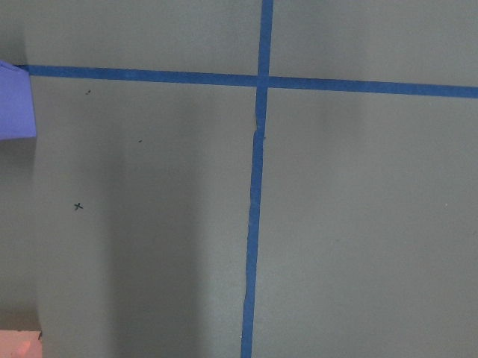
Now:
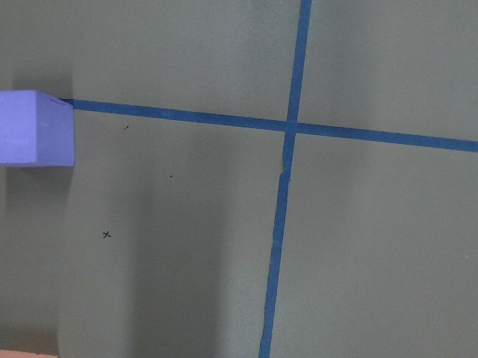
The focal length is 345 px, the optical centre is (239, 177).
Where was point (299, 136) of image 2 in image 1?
[272, 90]
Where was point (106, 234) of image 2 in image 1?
[77, 206]
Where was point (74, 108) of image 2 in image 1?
[30, 74]
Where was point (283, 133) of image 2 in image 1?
[254, 88]
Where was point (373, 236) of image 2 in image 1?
[352, 189]
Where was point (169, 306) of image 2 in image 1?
[149, 274]
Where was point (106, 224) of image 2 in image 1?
[76, 196]
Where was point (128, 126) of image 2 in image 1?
[89, 90]
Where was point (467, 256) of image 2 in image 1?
[447, 204]
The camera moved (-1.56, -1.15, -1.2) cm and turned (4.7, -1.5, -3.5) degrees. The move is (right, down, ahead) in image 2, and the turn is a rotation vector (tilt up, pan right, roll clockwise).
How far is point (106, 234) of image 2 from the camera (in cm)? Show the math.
In image 1: (77, 206)
Lens distortion: small
Corrected for the turn = (77, 206) rotated by (-4.7, 1.5, 3.5) degrees = (84, 225)
Disparity in x = 84 - 106 = -22 px
Pixels from centre = 84 - 239 = -155 px
Depth = (focal length * move right - pixels from centre * move ahead) / disparity = (345 * (-1.56) - (-155) * (-1.2)) / (-22) = (-538.2 - 186) / (-22) = -724.2 / (-22) = 32.9 cm
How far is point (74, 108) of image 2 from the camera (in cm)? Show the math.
In image 1: (30, 74)
Lens distortion: small
Corrected for the turn = (30, 74) rotated by (-4.7, 1.5, 3.5) degrees = (52, 94)
Disparity in x = 52 - 74 = -22 px
Pixels from centre = 52 - 239 = -187 px
Depth = (focal length * move right - pixels from centre * move ahead) / disparity = (345 * (-1.56) - (-187) * (-1.2)) / (-22) = (-538.2 - 224.4) / (-22) = -762.6 / (-22) = 34.7 cm
